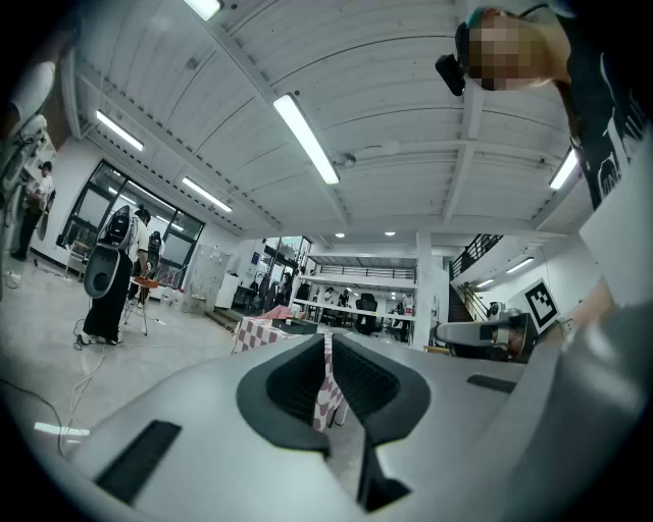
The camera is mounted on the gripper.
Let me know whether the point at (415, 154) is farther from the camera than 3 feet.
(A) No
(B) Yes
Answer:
B
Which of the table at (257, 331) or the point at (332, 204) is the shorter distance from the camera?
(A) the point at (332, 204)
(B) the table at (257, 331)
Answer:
B
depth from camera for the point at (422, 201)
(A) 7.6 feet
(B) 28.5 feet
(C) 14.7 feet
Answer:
A
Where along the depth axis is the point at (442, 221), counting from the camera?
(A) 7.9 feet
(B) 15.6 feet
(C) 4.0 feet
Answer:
A
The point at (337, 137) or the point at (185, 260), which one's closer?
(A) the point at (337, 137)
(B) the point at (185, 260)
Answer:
A
